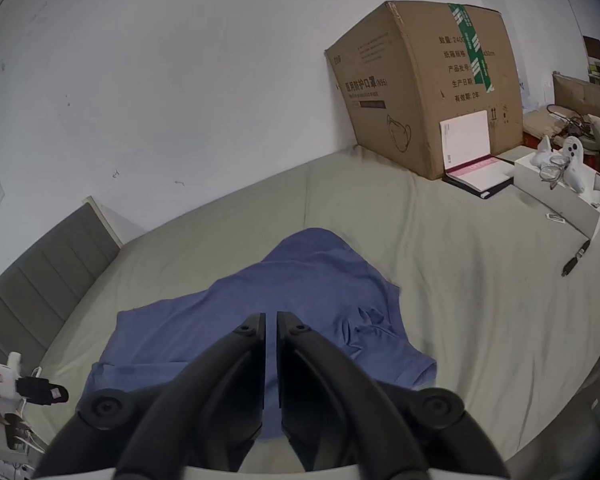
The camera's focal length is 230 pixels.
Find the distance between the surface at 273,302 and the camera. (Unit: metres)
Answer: About 0.399 m
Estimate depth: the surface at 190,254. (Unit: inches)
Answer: About 26.9 in
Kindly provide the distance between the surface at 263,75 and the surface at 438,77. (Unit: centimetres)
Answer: About 76.0 cm
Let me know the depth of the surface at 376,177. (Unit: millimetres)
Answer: About 691 mm
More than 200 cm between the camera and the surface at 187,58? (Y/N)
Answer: N
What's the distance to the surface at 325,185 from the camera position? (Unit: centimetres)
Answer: About 77.0 cm
